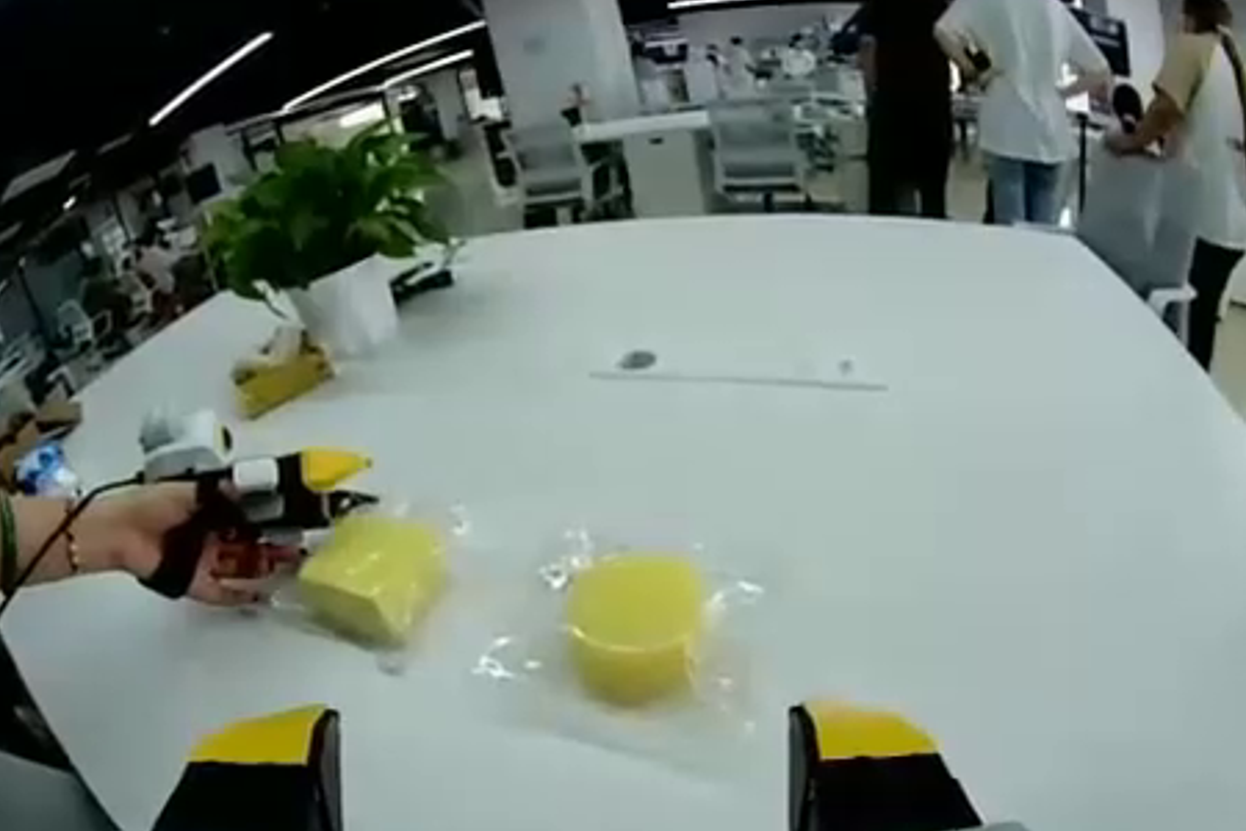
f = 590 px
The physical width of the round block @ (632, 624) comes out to 69mm.
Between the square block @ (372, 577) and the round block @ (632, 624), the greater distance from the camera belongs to the square block.
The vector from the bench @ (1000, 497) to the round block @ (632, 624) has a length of 286mm.
